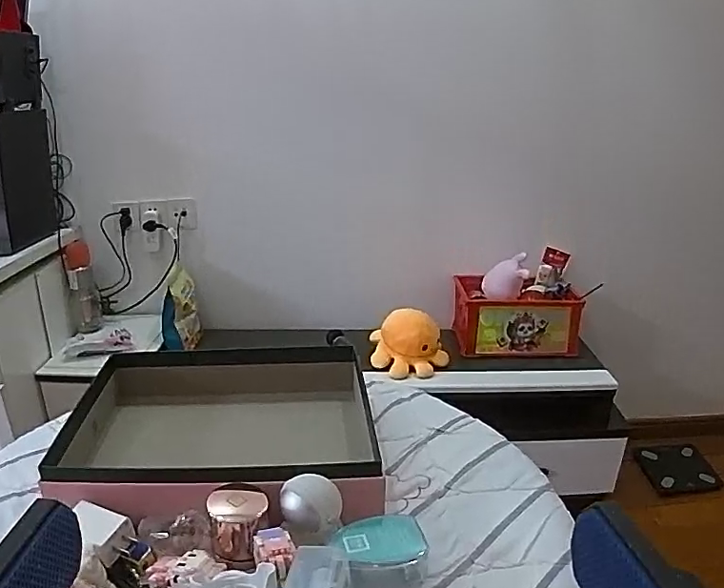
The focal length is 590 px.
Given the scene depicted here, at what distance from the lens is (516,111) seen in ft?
5.035

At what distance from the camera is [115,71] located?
57.90 inches

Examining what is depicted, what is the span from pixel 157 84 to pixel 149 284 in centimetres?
57.8

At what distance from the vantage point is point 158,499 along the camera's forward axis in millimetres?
415

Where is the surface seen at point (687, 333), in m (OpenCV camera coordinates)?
(1.070, 0.109, 1.717)

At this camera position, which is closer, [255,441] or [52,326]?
[255,441]

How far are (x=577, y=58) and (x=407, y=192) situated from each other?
0.634 m

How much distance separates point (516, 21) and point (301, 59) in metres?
0.601

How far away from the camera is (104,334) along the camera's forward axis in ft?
4.938

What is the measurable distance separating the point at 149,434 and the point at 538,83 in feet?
4.575

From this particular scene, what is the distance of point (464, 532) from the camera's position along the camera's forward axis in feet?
1.400

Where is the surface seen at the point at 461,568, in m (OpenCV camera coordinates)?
(0.075, 0.197, 0.389)

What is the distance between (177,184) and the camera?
1569 mm

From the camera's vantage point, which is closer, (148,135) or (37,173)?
(37,173)

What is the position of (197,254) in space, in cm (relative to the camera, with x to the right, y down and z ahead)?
(-46.5, -11.5, 162.7)

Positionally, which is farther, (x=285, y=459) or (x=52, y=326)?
(x=52, y=326)

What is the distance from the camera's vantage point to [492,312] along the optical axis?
1462mm

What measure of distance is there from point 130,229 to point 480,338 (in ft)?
3.326

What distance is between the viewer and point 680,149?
155.9cm

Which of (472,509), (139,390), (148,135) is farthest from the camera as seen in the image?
(148,135)

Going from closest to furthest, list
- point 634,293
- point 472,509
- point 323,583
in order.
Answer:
point 323,583 → point 472,509 → point 634,293

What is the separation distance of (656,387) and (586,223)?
621mm

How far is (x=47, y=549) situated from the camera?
8.6cm
